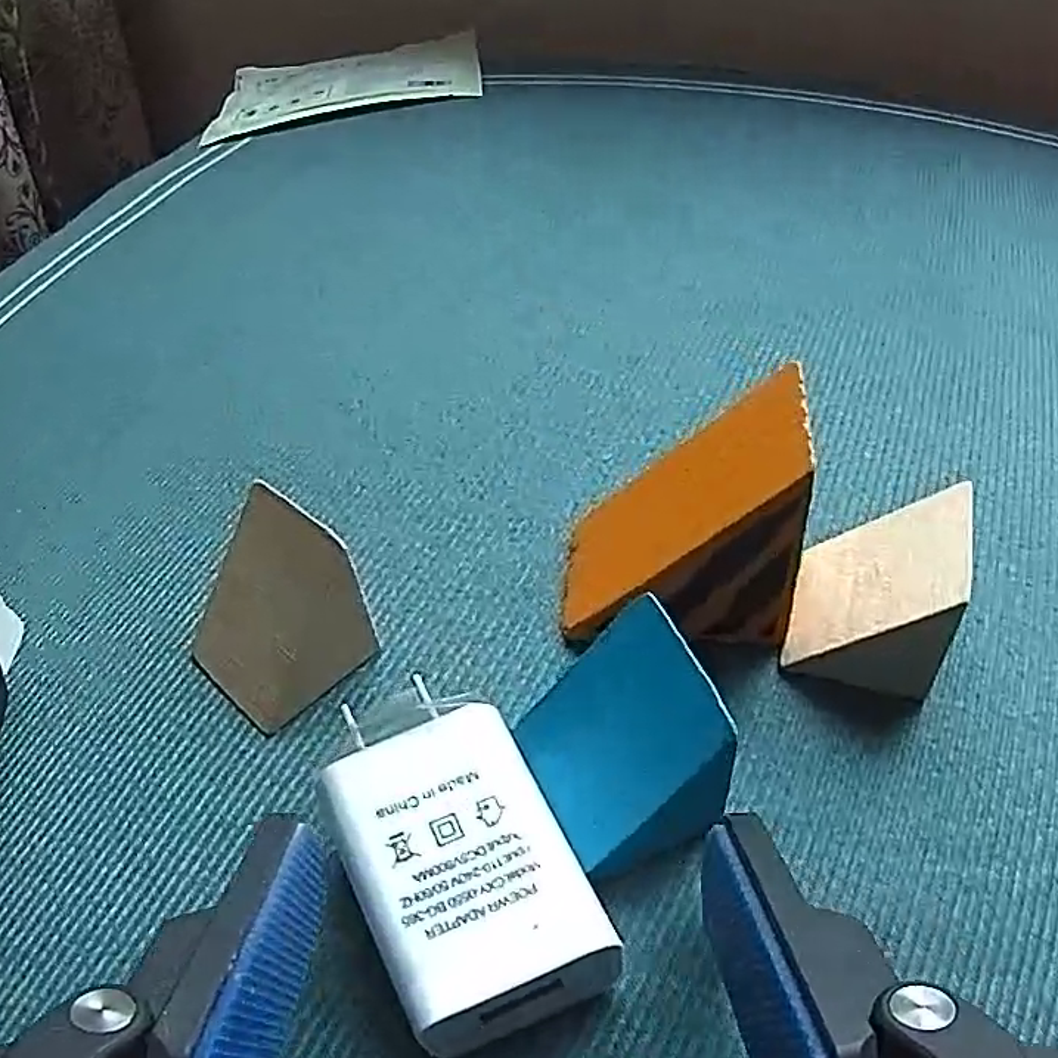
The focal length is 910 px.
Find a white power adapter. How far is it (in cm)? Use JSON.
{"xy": [493, 934], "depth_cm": 10.9}
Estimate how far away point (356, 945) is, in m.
0.131
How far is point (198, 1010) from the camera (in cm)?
7.8
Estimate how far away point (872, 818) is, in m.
0.135
